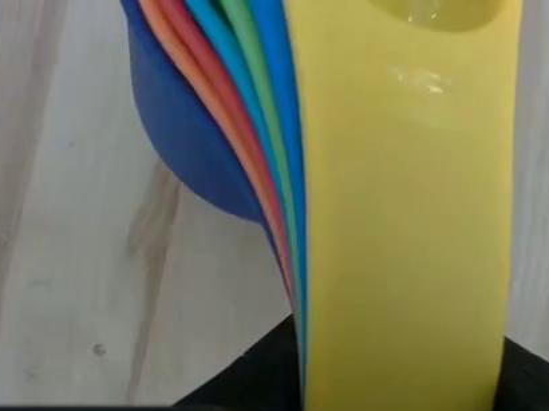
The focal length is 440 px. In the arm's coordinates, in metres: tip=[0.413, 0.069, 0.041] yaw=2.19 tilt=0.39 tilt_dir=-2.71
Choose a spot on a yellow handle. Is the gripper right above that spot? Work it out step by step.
Yellow handle: at (403, 308)
Where the gripper would land: (365, 318)
Gap right in the image ≈ -0.003 m
Gap up in the image ≈ 0.010 m
Image right, in the arm's axes = (cos(yaw), sin(yaw)) = (cos(2.19), sin(2.19)) = (-0.580, 0.814)
Image up, in the arm's axes = (-sin(yaw), cos(yaw)) = (-0.814, -0.580)
Move = gap right × image right + gap up × image up = -0.003 × (-0.580, 0.814) + 0.010 × (-0.814, -0.580) = (-0.006, -0.008) m
Goal = tip + move = (0.413, 0.069) + (-0.006, -0.008) = (0.407, 0.061) m
Length of the move = √((-0.006)² + (-0.008)²) = 0.010 m
Lined up (within 0.02 m)? 0.010 < 0.02, so yes
